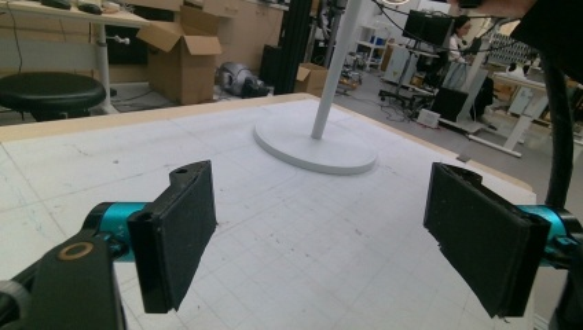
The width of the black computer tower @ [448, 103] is 29.8 centimetres.
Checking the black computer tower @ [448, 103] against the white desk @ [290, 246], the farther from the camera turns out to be the black computer tower.
